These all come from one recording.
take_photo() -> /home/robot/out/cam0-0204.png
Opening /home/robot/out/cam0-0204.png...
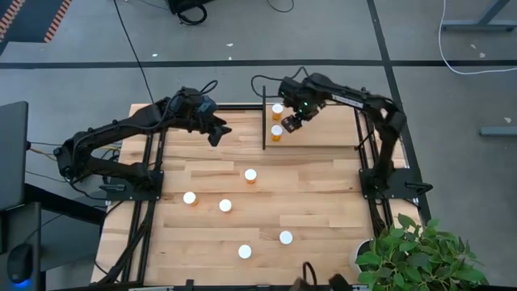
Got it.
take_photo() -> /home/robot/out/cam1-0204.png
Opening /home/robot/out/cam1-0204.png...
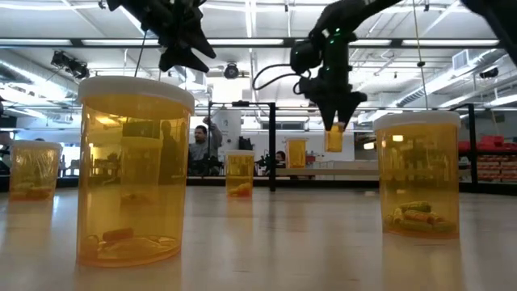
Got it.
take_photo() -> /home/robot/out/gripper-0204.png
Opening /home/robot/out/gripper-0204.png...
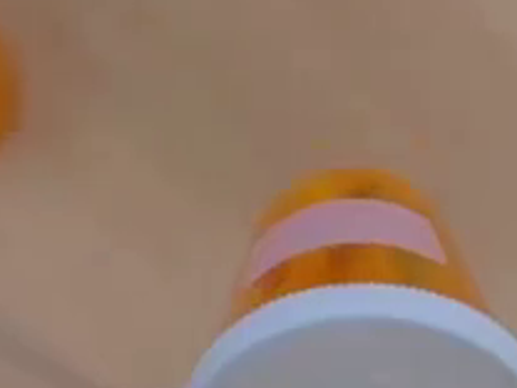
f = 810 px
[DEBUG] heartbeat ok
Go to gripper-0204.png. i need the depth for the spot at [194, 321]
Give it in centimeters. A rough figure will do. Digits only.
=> 20
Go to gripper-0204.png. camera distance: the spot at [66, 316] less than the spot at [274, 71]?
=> no
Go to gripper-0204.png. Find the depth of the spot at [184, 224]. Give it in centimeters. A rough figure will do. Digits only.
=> 19
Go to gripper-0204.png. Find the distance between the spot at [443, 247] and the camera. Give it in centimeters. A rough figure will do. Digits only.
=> 11
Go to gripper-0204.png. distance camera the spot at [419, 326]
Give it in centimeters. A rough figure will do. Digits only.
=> 8
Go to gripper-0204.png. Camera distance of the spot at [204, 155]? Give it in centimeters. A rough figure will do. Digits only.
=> 19
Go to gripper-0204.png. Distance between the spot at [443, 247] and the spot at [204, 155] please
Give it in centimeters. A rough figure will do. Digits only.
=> 9
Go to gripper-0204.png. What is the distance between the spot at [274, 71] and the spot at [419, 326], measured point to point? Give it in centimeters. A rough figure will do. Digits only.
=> 11
